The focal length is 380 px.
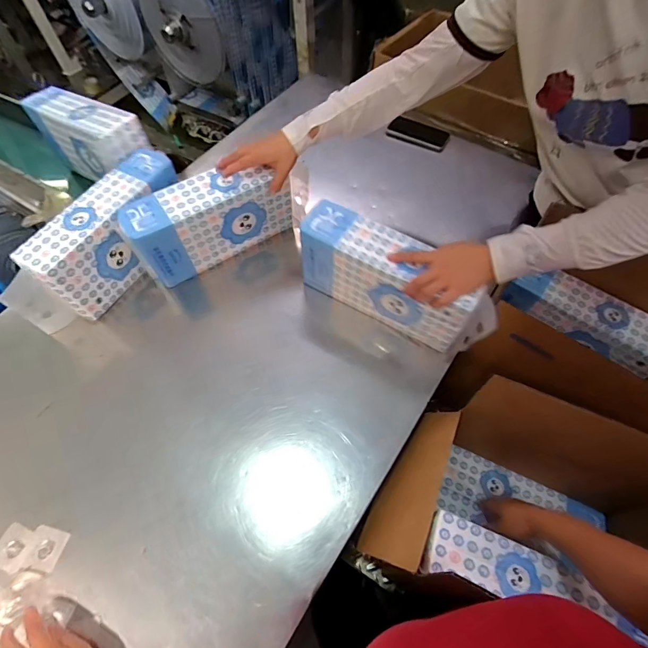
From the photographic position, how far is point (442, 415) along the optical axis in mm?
672

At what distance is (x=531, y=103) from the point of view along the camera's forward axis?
2.022 ft

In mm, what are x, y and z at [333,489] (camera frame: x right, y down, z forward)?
(16, 266, 603)

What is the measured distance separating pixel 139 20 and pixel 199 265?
1843mm

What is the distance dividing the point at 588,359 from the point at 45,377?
1072 mm

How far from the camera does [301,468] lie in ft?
2.06

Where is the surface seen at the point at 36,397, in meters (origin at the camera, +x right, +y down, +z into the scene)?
(-0.644, 0.165, 0.843)

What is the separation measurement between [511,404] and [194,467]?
51.0cm

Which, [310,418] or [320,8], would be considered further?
[320,8]

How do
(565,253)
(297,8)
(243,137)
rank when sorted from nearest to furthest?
1. (565,253)
2. (243,137)
3. (297,8)

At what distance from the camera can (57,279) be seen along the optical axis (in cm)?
64.0

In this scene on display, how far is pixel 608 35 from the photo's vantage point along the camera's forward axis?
483mm

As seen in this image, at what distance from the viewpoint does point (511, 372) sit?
729mm

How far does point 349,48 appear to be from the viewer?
1585 mm

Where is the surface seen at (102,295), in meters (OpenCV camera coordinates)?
(-0.434, -0.057, 0.739)

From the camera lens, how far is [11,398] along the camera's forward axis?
0.81 metres

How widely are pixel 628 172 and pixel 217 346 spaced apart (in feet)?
2.89

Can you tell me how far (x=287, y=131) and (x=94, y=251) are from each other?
1.370ft

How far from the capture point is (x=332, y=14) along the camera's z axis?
60.86 inches

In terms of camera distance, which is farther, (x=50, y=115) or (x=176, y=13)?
(x=176, y=13)

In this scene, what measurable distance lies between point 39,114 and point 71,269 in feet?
1.43

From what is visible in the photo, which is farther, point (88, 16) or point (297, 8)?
point (88, 16)

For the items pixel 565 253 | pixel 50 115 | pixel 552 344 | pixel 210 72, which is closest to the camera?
pixel 565 253
